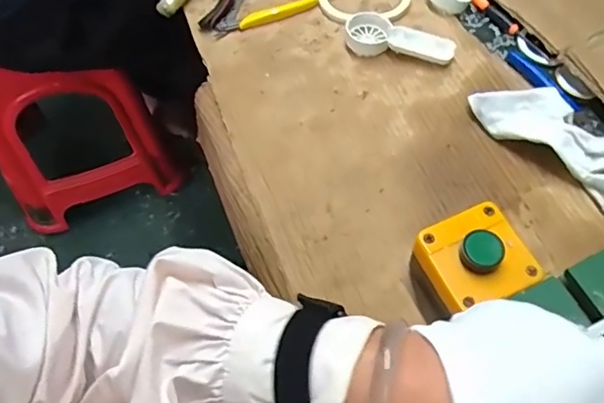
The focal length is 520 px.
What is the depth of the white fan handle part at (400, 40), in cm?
54.6
